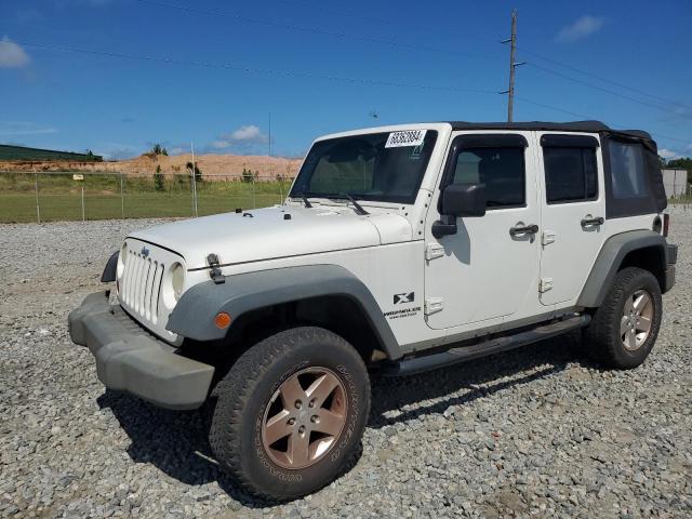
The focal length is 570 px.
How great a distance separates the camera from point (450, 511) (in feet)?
9.91

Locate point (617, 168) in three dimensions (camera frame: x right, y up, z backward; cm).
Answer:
(236, 79, -496)

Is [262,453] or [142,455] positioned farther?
[142,455]

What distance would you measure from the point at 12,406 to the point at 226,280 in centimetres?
241

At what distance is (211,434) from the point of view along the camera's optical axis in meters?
2.93

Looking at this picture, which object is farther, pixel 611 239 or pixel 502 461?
pixel 611 239

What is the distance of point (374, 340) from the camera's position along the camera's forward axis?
3529 millimetres

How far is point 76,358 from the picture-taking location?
5.16m

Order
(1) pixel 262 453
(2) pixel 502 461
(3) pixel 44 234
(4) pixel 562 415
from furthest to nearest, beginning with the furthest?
(3) pixel 44 234
(4) pixel 562 415
(2) pixel 502 461
(1) pixel 262 453

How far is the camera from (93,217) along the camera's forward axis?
22156mm

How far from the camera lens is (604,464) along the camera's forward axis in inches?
137

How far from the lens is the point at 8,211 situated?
24.2 meters

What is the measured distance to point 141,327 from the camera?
3.52 m

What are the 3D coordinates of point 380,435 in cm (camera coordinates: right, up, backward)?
(23, -119, -386)

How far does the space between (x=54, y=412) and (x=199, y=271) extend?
6.67 feet

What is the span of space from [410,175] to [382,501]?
1988 mm

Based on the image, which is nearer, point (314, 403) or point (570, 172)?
point (314, 403)

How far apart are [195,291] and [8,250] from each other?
11554mm

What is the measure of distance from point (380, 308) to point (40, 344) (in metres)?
3.84

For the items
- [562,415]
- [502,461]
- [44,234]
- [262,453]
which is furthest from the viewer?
[44,234]

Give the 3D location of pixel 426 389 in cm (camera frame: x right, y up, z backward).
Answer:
(65, -105, -460)

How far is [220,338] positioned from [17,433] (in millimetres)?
2000

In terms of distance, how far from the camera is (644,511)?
3012 mm
